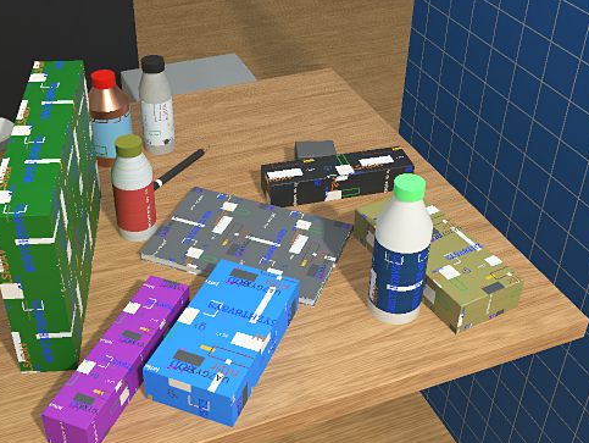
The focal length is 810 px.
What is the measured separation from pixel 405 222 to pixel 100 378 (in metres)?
0.322

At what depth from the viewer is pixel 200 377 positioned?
73.7 centimetres

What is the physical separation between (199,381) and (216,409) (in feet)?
0.100

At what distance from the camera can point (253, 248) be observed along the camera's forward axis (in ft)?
3.078

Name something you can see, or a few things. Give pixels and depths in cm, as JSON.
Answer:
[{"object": "box", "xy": [454, 271], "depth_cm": 86.9}, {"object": "book", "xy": [249, 239], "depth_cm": 95.1}, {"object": "bottle", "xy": [107, 115], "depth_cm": 103.6}]

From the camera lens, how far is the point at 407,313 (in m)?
0.853

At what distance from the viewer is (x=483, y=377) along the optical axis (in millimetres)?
1413

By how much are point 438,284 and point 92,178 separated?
1.368 ft

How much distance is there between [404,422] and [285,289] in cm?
85.5

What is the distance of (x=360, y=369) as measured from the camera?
807mm

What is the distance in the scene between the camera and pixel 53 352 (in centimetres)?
77.5

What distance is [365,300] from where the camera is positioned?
0.887 m

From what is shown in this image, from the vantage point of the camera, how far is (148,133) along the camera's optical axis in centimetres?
109.5

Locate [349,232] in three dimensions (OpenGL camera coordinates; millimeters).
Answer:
(65, -13, -967)

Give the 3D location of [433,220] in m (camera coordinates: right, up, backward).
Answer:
(0.161, 0.001, -0.941)
